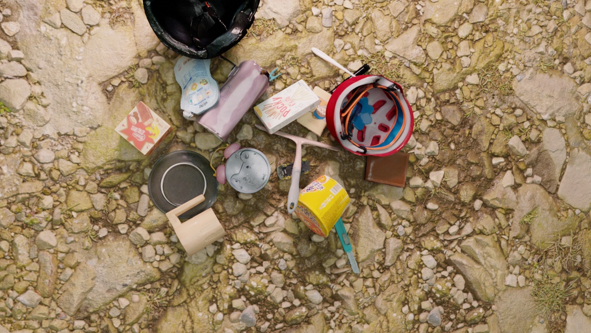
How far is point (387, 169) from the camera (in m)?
1.18
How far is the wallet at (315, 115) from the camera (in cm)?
115.6
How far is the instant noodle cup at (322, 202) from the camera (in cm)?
110.6
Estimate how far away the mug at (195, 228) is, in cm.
106.6
